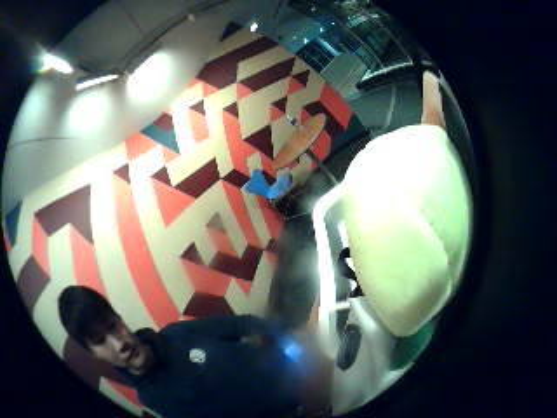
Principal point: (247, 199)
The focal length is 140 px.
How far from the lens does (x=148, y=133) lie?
1.511 metres

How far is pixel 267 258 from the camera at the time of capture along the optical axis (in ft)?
6.001

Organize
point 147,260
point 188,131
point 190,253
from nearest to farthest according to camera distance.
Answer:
1. point 147,260
2. point 190,253
3. point 188,131

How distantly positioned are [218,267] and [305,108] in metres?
3.006

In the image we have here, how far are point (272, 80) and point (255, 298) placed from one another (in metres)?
3.354

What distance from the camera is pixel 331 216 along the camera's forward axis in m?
0.329

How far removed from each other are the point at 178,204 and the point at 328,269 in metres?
1.536

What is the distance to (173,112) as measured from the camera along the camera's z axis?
1672 mm

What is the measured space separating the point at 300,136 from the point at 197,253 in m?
1.575

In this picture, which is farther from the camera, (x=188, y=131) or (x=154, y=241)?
(x=188, y=131)

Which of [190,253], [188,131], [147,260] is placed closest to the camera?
[147,260]

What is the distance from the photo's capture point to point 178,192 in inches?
59.26

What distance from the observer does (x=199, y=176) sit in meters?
1.816

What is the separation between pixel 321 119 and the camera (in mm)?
1011

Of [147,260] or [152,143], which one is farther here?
[152,143]

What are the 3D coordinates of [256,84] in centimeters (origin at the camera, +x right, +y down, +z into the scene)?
(16.5, -200.9, 187.9)

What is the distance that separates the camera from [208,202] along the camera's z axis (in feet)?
5.622

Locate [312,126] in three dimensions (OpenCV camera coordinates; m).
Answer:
(0.617, -0.700, 1.102)

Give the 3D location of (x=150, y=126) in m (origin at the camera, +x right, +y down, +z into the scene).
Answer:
(-1.411, -1.079, 1.539)

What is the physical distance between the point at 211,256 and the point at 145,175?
120.4cm

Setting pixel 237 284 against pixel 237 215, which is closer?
pixel 237 284

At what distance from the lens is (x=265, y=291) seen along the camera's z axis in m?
1.467

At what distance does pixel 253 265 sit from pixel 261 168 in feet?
5.194
